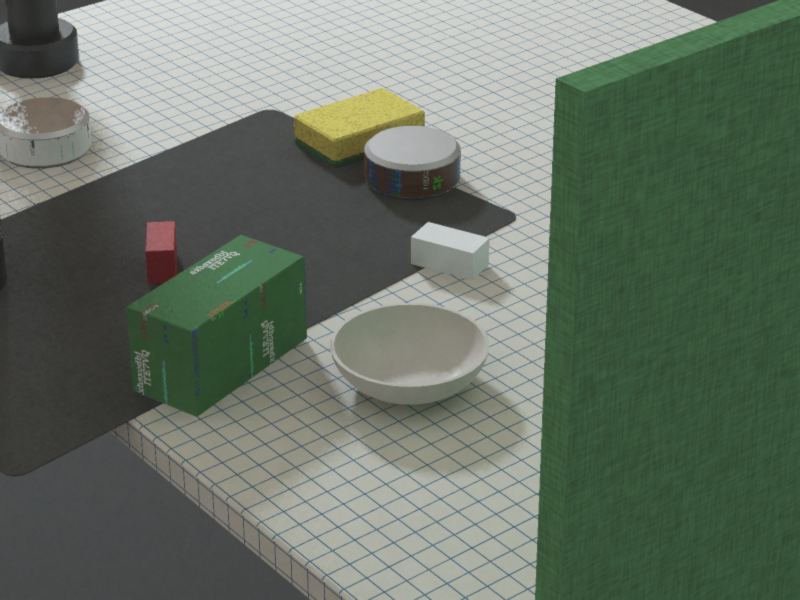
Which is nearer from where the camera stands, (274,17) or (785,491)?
(785,491)

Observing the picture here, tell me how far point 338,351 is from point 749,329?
0.48m

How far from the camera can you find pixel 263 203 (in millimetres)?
1775

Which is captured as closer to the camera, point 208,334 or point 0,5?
point 208,334

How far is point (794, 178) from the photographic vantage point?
1077mm

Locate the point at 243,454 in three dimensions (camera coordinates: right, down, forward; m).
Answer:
(-0.111, 0.110, 1.448)

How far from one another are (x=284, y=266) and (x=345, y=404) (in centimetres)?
11.5

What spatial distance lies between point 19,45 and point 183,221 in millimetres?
354

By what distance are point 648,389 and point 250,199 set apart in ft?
2.52

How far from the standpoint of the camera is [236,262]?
5.036 ft

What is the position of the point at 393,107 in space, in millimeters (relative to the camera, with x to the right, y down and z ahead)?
(-6, -177, 1875)

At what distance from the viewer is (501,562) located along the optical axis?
134.1 centimetres

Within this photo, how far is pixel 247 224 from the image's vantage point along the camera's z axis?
5.716ft

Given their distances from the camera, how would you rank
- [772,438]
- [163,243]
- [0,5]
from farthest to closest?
[0,5], [163,243], [772,438]

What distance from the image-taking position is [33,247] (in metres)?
1.71

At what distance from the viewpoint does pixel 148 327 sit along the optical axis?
147.5 cm

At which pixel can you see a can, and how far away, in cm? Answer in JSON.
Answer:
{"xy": [44, 132], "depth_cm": 182.1}

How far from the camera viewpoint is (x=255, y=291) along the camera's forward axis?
1.50m
